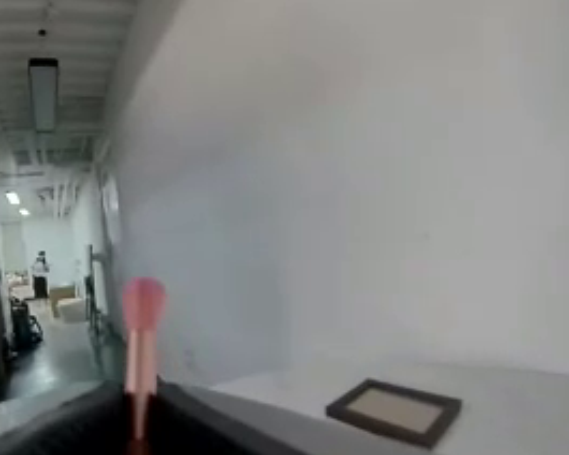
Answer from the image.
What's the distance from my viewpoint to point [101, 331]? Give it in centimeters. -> Around 346 centimeters.
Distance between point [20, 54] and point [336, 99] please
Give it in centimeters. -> approx 258 centimeters
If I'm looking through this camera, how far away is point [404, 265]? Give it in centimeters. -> Estimated at 72 centimeters.
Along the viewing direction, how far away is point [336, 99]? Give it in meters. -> Estimated at 0.80 meters.
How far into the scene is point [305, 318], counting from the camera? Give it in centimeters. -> About 96 centimeters from the camera.
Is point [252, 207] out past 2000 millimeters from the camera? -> No
